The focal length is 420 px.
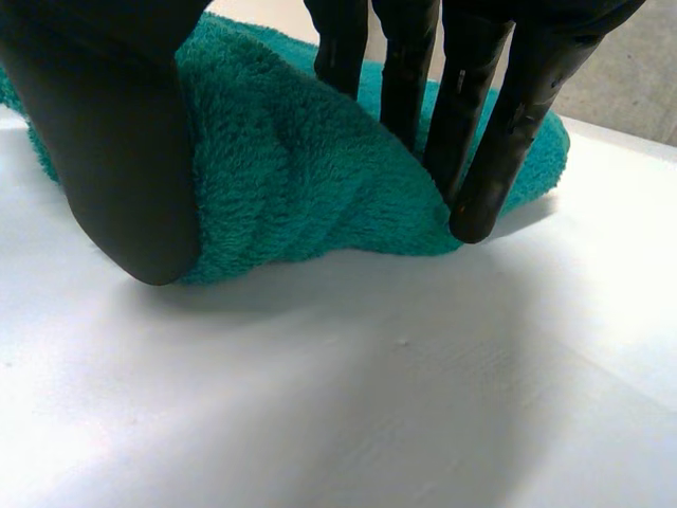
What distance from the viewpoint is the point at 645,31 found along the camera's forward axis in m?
0.51

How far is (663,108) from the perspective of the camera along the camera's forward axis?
0.51 metres

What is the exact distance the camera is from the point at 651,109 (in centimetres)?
52.1

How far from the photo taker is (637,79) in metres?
0.53

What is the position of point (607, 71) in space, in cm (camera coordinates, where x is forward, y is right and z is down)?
(54.7, 36.2, -23.8)

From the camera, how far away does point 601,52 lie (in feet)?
1.80

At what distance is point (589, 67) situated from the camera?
561 millimetres

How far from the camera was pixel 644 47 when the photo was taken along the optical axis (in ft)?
1.68

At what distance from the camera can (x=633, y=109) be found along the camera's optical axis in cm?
53.5

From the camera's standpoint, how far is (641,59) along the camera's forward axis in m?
0.52
